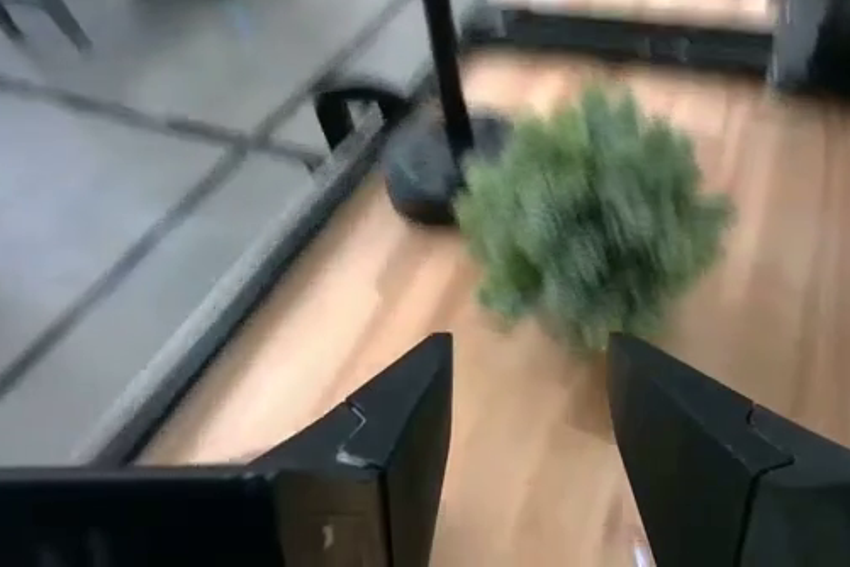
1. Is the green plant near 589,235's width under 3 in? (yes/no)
no
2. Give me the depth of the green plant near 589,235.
It's roughly 262 mm from the lens.
